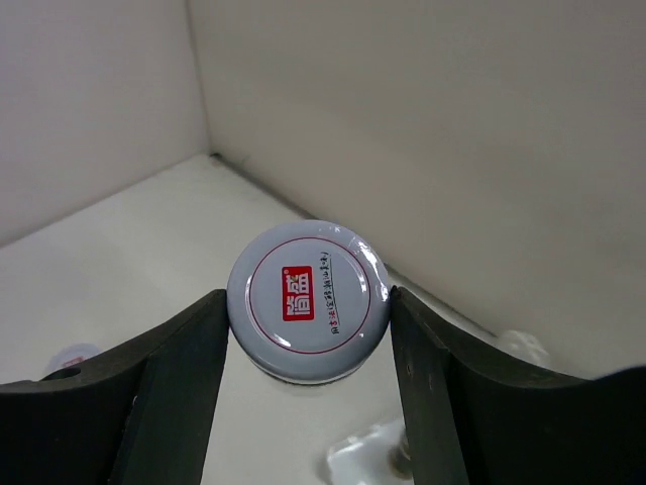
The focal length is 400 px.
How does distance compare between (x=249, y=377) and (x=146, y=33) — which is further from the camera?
(x=146, y=33)

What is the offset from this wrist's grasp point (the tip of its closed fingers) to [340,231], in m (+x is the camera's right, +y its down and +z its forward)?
(0.011, -0.024, 0.007)

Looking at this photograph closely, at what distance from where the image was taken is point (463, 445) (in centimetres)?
7.1

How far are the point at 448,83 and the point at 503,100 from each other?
0.068m

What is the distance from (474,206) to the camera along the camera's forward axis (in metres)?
0.540

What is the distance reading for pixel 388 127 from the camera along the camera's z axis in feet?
1.851

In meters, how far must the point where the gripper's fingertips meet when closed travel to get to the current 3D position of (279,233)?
0.027

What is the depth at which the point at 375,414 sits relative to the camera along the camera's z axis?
526mm

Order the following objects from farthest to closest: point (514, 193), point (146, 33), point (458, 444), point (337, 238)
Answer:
point (146, 33), point (514, 193), point (337, 238), point (458, 444)

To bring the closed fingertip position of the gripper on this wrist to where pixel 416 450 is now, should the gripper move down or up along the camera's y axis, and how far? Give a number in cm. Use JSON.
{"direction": "down", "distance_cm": 3.7}

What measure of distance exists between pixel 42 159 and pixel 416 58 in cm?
61.6

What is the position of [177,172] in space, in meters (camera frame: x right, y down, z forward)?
(-0.313, -0.155, 0.842)

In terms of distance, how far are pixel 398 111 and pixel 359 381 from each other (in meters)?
0.374

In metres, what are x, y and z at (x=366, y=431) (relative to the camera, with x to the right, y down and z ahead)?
(0.054, 0.239, 0.510)

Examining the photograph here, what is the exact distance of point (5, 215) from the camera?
2.170 ft

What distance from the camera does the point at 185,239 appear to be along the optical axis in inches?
27.96

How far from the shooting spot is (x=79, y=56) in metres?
0.626

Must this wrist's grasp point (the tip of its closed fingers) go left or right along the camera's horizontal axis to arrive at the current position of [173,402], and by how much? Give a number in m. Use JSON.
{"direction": "left", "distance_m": 0.030}

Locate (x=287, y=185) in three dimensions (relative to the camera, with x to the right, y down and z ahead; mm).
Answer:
(-76, -120, 800)

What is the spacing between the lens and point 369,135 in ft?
1.943

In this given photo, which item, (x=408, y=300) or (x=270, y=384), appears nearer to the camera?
(x=408, y=300)

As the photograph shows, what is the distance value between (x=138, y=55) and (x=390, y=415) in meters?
0.718

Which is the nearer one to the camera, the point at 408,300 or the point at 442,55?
the point at 408,300

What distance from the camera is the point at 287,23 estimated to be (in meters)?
0.582

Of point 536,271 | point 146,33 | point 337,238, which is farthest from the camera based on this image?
point 146,33

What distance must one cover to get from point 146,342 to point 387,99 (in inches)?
20.21

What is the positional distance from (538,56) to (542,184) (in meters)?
0.143
